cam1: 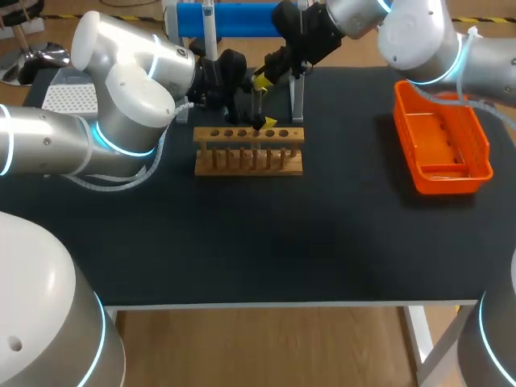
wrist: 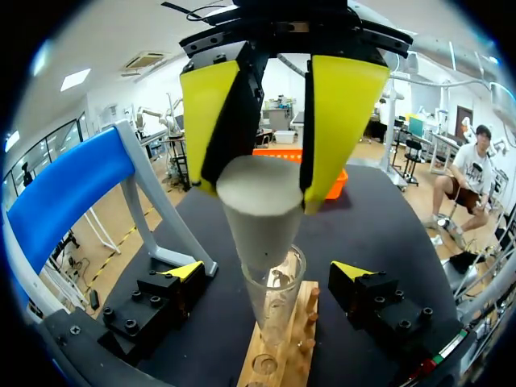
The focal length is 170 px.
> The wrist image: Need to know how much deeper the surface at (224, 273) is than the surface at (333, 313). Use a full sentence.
Subtracting the depth of the surface at (333, 313) from that of the surface at (224, 273) gives 7.7 cm.
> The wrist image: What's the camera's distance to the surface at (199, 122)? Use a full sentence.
The z-distance from the camera to the surface at (199, 122) is 6.8 cm.
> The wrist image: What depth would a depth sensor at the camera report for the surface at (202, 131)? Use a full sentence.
In camera coordinates, the surface at (202, 131) has a depth of 6.8 cm.
